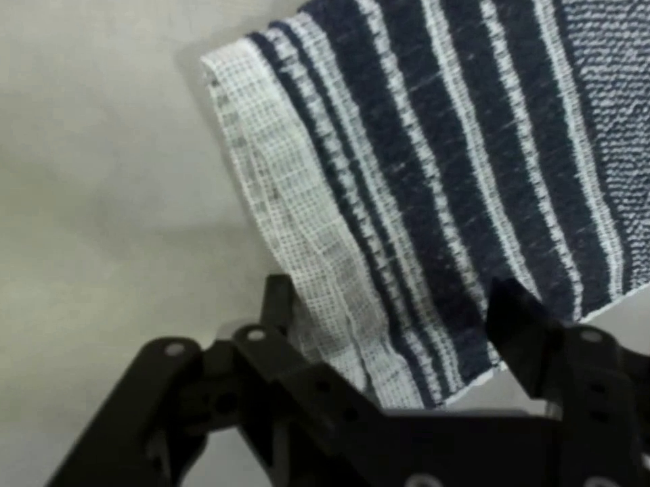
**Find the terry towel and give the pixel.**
x=411, y=155

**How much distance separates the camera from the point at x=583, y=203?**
Its depth is about 186 mm.

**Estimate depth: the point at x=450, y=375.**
Roughly 182 mm from the viewpoint.

